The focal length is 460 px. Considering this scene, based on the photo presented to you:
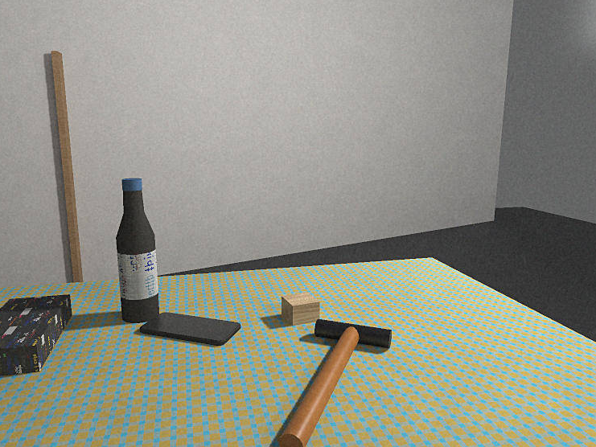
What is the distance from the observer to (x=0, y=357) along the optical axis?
0.574 meters

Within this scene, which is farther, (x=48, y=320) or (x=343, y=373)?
(x=48, y=320)

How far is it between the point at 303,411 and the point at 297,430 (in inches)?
1.22

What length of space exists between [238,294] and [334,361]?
0.338m

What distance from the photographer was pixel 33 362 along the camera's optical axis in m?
0.585

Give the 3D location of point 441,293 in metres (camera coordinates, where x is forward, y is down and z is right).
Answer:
(0.883, 0.134, 0.276)

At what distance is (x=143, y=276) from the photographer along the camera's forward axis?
72.9 cm

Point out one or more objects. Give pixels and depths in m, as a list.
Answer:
- box (18,336): 0.606 m
- block (300,308): 0.732 m
- bottle (137,258): 0.718 m
- phone (191,328): 0.702 m

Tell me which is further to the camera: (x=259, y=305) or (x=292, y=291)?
(x=292, y=291)

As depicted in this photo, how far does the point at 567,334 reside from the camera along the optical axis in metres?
0.711

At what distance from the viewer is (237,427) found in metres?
0.485

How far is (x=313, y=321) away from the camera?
0.747m

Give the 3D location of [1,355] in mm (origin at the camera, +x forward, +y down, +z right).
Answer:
(574, 168, -375)

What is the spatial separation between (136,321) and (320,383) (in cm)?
36.0

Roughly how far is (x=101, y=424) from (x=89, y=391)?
76mm

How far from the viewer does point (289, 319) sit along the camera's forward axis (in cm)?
74.2

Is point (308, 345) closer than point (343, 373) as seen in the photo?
No

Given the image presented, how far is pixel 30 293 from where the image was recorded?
0.866 meters
